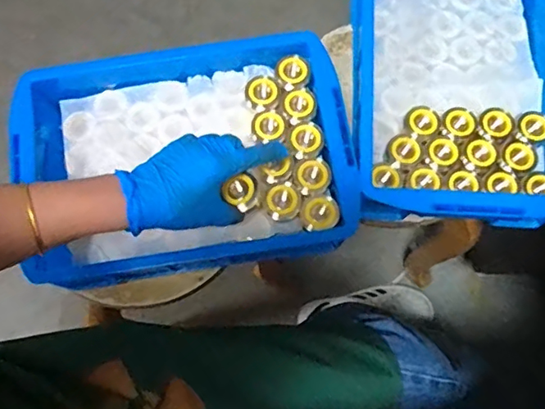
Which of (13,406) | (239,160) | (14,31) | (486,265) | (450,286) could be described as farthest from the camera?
(14,31)

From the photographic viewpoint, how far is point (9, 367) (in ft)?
1.35

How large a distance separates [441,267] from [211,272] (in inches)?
23.77

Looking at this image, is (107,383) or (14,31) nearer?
(107,383)

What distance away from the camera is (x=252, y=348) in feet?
1.72

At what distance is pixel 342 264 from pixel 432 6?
55.9cm

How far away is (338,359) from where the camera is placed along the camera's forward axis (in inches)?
20.93

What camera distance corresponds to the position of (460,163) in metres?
0.61

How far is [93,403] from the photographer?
0.42 metres

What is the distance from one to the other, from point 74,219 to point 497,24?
22.55 inches

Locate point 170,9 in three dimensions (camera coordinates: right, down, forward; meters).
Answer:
(-0.247, -0.468, 1.246)

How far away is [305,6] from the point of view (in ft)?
4.16

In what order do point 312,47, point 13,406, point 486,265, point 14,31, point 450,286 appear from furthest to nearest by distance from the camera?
point 14,31, point 450,286, point 486,265, point 312,47, point 13,406

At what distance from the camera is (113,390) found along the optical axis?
43.3 centimetres

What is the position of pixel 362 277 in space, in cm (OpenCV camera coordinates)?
(18.3, 14.9, 109.4)

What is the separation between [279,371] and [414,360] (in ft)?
0.47

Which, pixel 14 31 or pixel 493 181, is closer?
pixel 493 181

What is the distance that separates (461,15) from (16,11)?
1.03m

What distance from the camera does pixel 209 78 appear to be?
2.036ft

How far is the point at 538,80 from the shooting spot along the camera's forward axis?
656mm

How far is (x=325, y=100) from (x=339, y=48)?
166mm

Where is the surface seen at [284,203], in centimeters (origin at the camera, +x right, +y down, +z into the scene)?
(1.3, -0.1, 56.9)

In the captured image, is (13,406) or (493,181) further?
(493,181)
